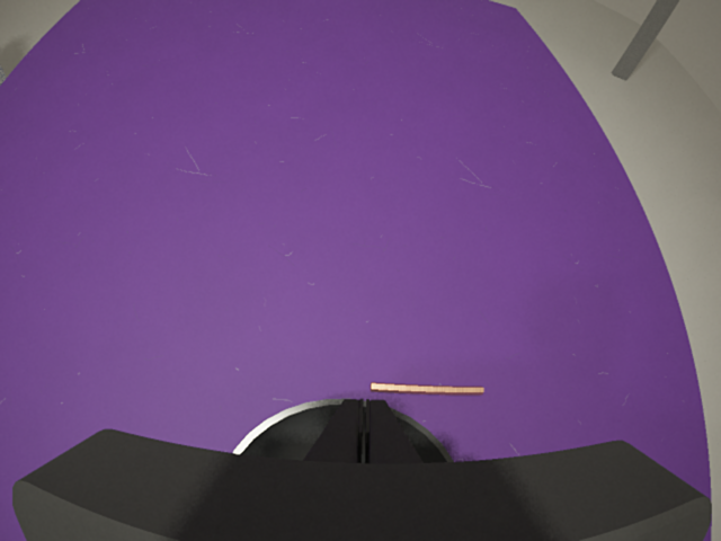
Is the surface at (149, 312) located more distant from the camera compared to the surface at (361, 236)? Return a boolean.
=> false
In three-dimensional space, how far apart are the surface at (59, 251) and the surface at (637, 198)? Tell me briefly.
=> Around 55.5cm, point to point.
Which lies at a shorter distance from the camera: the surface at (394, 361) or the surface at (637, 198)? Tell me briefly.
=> The surface at (394, 361).
